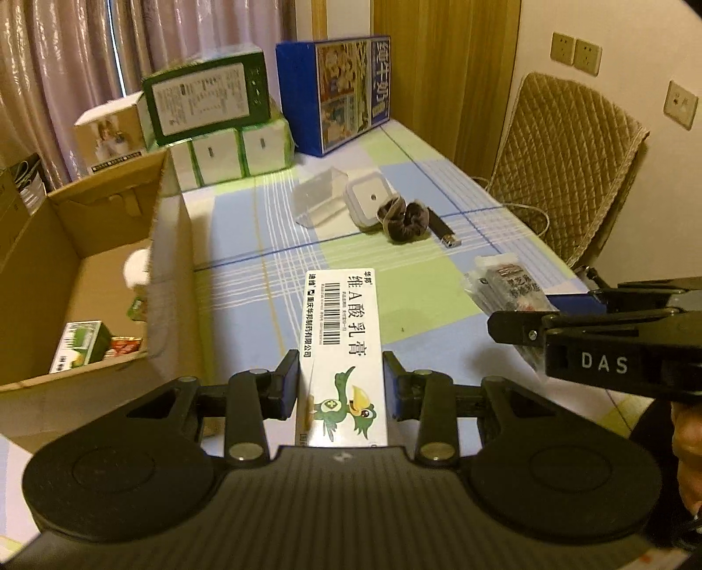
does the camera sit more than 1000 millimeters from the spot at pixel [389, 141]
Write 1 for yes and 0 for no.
0
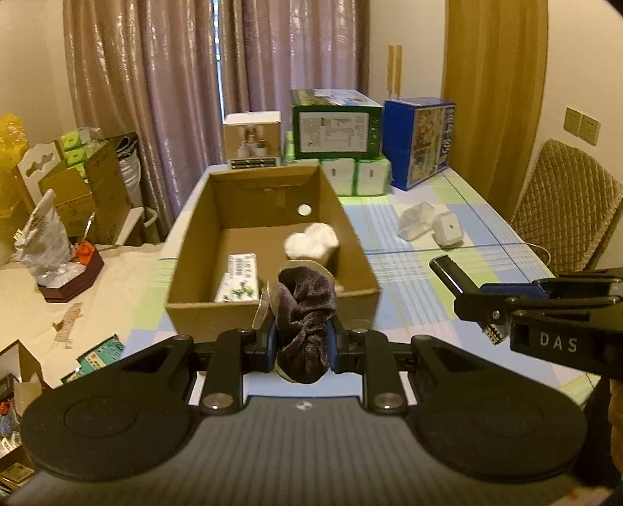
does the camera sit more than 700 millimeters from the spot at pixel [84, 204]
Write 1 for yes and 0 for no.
1
